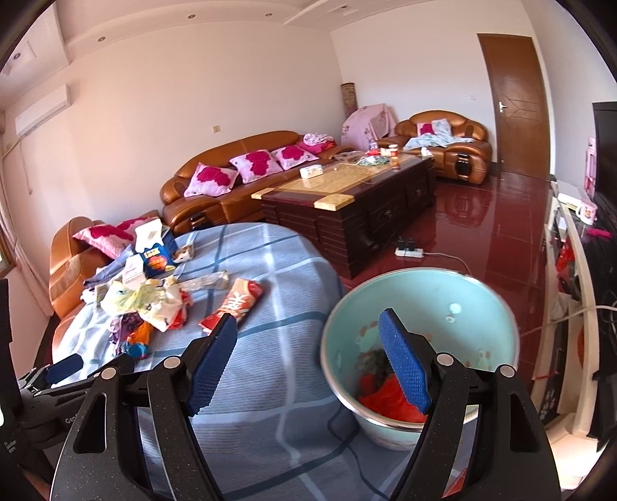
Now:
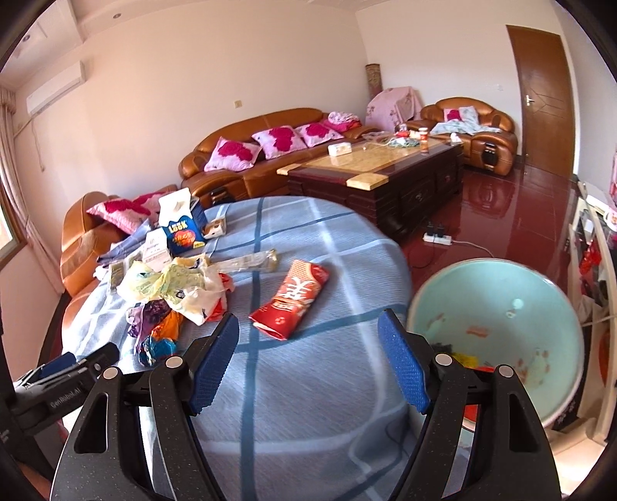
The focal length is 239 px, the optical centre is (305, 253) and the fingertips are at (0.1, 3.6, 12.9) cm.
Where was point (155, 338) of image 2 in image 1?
[130, 343]
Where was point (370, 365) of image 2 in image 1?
[282, 359]
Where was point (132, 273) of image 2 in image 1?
[112, 290]
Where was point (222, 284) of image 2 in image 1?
[181, 299]
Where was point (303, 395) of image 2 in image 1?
[230, 381]
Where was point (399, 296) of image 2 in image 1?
[317, 305]
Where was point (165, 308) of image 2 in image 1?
[139, 319]
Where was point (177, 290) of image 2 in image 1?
[147, 304]
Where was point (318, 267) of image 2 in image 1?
[254, 283]
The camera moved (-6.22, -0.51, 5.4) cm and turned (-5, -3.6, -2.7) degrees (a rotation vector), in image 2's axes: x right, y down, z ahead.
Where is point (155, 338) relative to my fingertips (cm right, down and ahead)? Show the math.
Same point in image 1: (130, 343)
Lens distortion: too large to triangulate
Depth by eye ≈ 21.0 cm
Right of the camera ≈ -16.3 cm
Down from the camera ≈ 9.4 cm
Offset = (right, down, depth) - fingertips = (-16.3, 9.4, 21.0) - (0.1, 3.6, 12.9) = (-16.4, 5.8, 8.1) cm
Between the fingers? no
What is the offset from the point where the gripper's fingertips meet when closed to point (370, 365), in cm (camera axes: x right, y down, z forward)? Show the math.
Same point in image 1: (282, 359)
Lens distortion: too large to triangulate
Depth by eye ≈ 16.3 cm
Right of the camera ≈ 5.0 cm
Down from the camera ≈ 8.6 cm
Offset = (right, down, depth) - fingertips = (5.0, 8.6, 16.3) - (0.1, 3.6, 12.9) = (4.9, 5.0, 3.4) cm
Between the fingers? no
